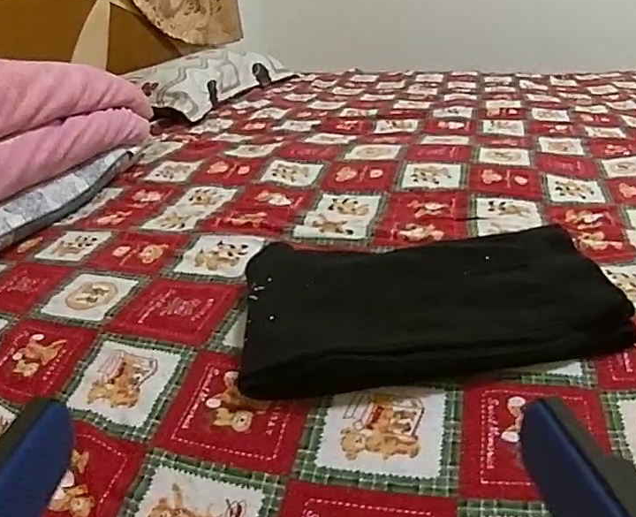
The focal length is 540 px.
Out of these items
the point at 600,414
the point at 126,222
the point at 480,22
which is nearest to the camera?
the point at 600,414

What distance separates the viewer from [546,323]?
35.0 cm

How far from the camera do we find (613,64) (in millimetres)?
2077

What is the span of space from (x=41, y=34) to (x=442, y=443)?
3.954ft

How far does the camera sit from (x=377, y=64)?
2343mm

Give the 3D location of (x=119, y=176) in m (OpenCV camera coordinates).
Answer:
(-0.322, -0.133, 0.834)

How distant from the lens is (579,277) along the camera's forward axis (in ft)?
1.25

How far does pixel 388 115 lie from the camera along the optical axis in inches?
39.55

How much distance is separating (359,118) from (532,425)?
953mm

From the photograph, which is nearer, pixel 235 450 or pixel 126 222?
pixel 235 450

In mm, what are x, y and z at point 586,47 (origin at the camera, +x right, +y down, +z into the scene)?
(1209, -931, 2078)

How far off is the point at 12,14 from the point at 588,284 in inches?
46.54

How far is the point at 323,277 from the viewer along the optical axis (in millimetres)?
411

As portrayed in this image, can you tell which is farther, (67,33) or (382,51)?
(382,51)

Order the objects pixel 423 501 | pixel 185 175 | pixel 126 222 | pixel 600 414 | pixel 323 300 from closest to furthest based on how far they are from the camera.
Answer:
pixel 423 501 < pixel 600 414 < pixel 323 300 < pixel 126 222 < pixel 185 175

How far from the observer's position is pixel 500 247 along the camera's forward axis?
43.4 centimetres

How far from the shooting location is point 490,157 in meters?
0.74

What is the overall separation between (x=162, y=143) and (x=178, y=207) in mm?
314

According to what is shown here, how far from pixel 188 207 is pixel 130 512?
17.91 inches

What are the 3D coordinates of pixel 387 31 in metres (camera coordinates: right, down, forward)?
(0.318, -1.012, 2.263)

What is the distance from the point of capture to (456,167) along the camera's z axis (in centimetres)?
71.3

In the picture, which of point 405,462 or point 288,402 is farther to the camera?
point 288,402

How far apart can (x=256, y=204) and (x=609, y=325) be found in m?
0.44
